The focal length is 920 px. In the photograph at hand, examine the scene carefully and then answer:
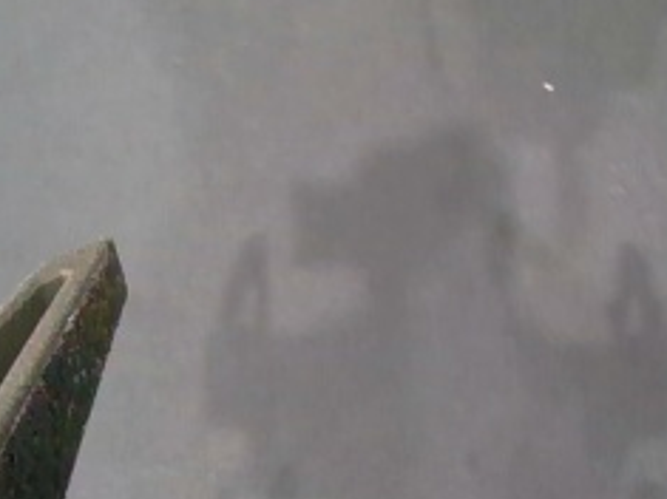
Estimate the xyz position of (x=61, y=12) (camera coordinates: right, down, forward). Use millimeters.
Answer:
(-74, -64, 262)

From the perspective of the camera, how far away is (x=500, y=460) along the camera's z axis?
0.869 ft

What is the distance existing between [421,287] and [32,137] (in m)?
0.117

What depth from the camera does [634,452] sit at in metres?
0.261

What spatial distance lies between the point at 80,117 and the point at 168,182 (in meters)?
0.030

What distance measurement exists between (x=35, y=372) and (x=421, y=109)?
0.175m

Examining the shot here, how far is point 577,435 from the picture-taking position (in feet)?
0.859

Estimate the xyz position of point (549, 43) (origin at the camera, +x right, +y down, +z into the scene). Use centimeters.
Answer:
(5.9, -5.6, 25.1)

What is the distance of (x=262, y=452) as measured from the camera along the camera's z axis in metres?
0.272

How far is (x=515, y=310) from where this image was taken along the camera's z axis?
0.852 ft

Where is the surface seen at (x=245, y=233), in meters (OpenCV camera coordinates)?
(-0.024, -0.004, 0.265)

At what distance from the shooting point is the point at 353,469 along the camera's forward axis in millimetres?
269

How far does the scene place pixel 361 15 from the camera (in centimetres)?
25.5

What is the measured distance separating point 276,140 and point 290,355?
6.2cm

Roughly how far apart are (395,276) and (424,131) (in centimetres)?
4.1

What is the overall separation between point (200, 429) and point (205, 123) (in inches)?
3.50

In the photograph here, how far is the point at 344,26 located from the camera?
25.5cm

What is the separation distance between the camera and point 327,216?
26.2 centimetres
